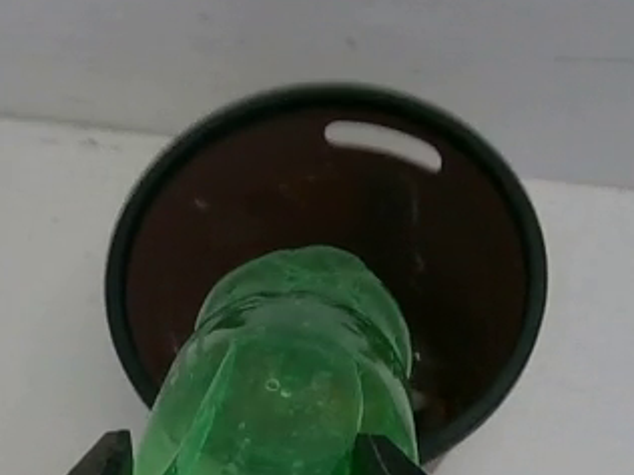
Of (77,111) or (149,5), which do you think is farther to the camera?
(77,111)

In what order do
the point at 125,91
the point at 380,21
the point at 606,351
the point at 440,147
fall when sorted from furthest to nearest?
the point at 125,91 > the point at 606,351 > the point at 380,21 > the point at 440,147

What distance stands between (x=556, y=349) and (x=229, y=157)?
30.8 centimetres

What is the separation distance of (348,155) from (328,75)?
0.177 m

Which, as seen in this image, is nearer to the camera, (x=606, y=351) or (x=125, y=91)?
(x=606, y=351)

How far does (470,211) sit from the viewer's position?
39.7cm

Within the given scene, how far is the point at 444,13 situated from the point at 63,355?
1.207 ft

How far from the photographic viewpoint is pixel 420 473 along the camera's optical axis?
11.6 cm

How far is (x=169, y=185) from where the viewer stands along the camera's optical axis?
1.243 feet

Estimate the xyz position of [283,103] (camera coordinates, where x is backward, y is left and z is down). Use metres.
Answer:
(-0.400, 0.017, -0.065)

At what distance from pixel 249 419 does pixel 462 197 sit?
0.278 meters

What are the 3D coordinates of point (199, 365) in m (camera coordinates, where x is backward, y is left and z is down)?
(-0.161, 0.024, 0.027)

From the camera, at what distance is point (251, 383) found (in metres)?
0.147

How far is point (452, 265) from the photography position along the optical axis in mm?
418

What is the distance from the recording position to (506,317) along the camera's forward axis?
0.360 metres

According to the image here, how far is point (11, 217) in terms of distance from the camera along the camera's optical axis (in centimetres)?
65.8

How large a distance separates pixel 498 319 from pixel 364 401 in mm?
226

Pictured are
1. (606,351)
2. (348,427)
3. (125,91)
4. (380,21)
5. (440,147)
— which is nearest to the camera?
(348,427)

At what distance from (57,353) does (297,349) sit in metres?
0.486

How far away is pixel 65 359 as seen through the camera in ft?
1.948

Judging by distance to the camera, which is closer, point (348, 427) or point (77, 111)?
point (348, 427)

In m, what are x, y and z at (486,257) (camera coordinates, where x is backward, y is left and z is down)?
(-0.389, -0.081, 0.010)

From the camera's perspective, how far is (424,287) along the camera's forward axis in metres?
0.441
